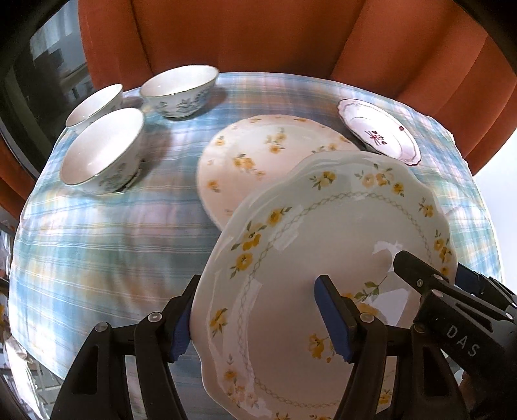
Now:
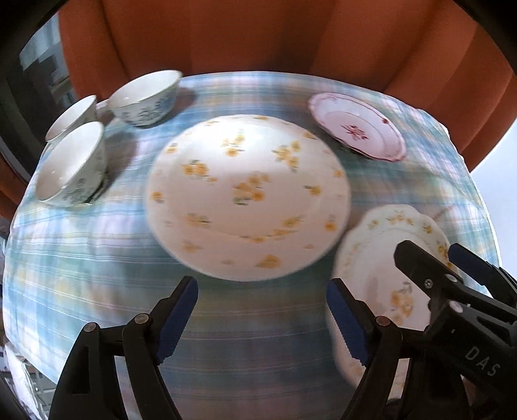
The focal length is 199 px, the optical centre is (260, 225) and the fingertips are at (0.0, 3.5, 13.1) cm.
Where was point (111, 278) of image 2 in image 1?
[152, 269]
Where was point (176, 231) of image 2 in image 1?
[235, 219]
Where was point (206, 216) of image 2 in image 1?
[260, 207]
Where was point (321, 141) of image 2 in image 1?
[353, 145]
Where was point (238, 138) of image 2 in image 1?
[280, 137]
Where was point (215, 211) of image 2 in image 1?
[267, 202]
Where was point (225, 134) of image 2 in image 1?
[268, 132]
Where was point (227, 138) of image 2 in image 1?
[270, 136]
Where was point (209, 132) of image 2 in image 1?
[254, 129]
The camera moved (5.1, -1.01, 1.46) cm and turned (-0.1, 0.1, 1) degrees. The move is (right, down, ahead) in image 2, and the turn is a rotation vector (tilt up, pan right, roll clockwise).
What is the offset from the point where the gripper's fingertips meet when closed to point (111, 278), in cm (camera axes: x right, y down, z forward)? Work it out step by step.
Match in image 1: (152, 269)
Lens distortion: too large to triangulate
Depth: about 16.3 cm
Right of the camera: about -15.9 cm
Down from the camera: about 5.6 cm
Offset = (right, down, depth) - fingertips = (-15.9, 5.6, 16.3) - (0.0, 3.5, 13.1) = (-15.9, 2.1, 3.2) cm
Between the fingers? no
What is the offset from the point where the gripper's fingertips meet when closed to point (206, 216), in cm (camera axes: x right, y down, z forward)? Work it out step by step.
Match in image 1: (260, 207)
Lens distortion: small
Corrected for the turn = (260, 207) rotated by (0.1, -0.1, -1) degrees = (259, 207)
Parallax in x = 259 - 206 = 53 px
Pixels from centre = 259 - 260 = -1 px
Depth = (focal length * move right - pixels from centre * move ahead) / parallax = (199 * 5.1 - (-1) * 1.46) / 53 = (1014.9 - (-1.46)) / 53 = 1016.36 / 53 = 19.2 cm
Right of the camera = (x - centre x) * depth / focal length = (206 - 260) * 19.2 / 199 = -5.2 cm
Down from the camera = (y - centre y) * depth / focal length = (216 - 225) * 19.2 / 199 = -0.9 cm
Offset = (right, down, depth) - fingertips = (-5.2, -0.9, 19.2) - (0.0, 3.5, 13.1) = (-5.2, -4.4, 6.1) cm
Between the fingers? no
